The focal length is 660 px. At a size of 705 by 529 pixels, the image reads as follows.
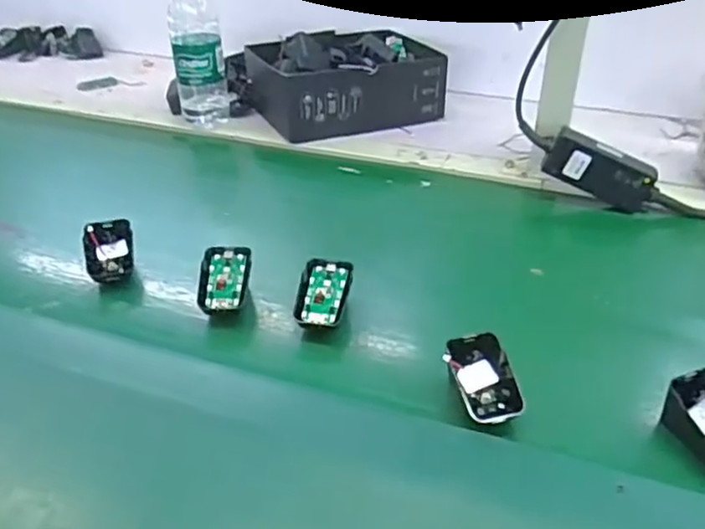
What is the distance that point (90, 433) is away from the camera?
46.6cm

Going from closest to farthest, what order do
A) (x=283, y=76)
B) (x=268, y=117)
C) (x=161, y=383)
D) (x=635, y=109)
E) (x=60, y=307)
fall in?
(x=161, y=383)
(x=60, y=307)
(x=283, y=76)
(x=268, y=117)
(x=635, y=109)

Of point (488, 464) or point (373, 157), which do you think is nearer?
point (488, 464)

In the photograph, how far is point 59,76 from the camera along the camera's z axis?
1.131 metres

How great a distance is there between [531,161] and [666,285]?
0.804ft

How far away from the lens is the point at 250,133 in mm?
931

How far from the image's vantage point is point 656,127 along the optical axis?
95.0 centimetres

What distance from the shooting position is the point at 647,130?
945 mm

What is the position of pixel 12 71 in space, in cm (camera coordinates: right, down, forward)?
(-59.4, -33.7, 115.1)

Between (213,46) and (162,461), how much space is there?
60.6 centimetres

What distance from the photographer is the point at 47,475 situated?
44.2 cm

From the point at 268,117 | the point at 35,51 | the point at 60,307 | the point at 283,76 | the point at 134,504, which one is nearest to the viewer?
the point at 134,504

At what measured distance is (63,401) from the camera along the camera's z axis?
49.0 centimetres

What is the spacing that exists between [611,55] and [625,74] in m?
0.038

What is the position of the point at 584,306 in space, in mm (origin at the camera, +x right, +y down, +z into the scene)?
(309, 56, 876)

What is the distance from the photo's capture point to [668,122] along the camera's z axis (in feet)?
3.120

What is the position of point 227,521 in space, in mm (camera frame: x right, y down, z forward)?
(-79, 163, 419)

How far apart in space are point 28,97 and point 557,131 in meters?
0.816

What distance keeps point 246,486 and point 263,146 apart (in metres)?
0.602

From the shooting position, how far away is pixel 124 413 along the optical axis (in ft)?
1.577

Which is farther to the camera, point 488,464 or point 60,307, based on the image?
point 60,307

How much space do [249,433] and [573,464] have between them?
224 mm

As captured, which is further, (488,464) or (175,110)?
(175,110)
